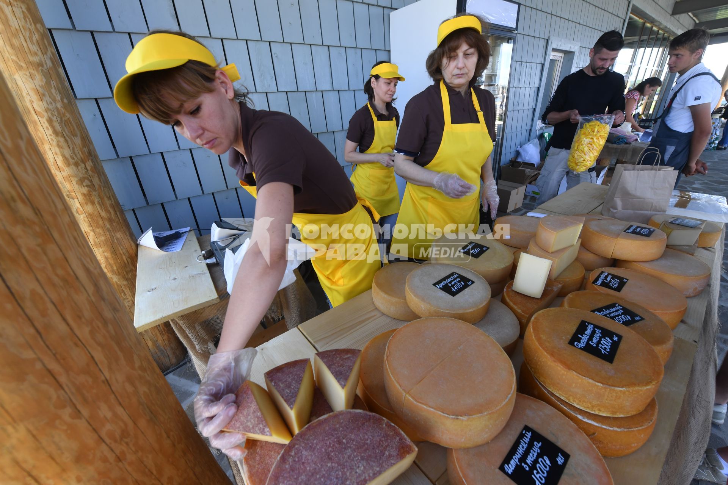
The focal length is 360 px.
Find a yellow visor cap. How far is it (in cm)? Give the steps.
Location: (162, 60)
Endpoints: (113, 89), (207, 48)
Span in pixels = √((207 − 113)² + (89 − 48)²) = 103 px
Actual span ≈ 22.0 cm
Depth = focal length × actual span ÷ span in pixels = 360 × 22.0 ÷ 103 = 76.9 cm
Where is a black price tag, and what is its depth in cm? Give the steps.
Location: (596, 341)
Endpoints: (573, 332), (617, 349)
Span in pixels = √((617 − 573)² + (349 − 332)²) = 47 px
Actual span ≈ 8.7 cm
Depth = focal length × actual span ÷ span in pixels = 360 × 8.7 ÷ 47 = 66.6 cm
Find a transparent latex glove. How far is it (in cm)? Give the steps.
Location: (222, 399)
Endpoints: (216, 447), (229, 351)
Span in pixels = √((229 − 216)² + (447 − 351)²) = 97 px
Actual span ≈ 19.2 cm
Depth = focal length × actual span ÷ span in pixels = 360 × 19.2 ÷ 97 = 71.3 cm
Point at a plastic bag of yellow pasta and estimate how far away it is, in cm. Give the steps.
Location: (589, 141)
Endpoints: (573, 171), (603, 115)
Span in pixels = √((603 − 573)² + (171 − 115)²) = 64 px
Actual span ≈ 37.1 cm
Depth = focal length × actual span ÷ span in pixels = 360 × 37.1 ÷ 64 = 208.7 cm
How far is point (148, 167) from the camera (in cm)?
194.4
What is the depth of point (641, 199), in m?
1.36
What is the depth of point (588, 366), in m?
0.64
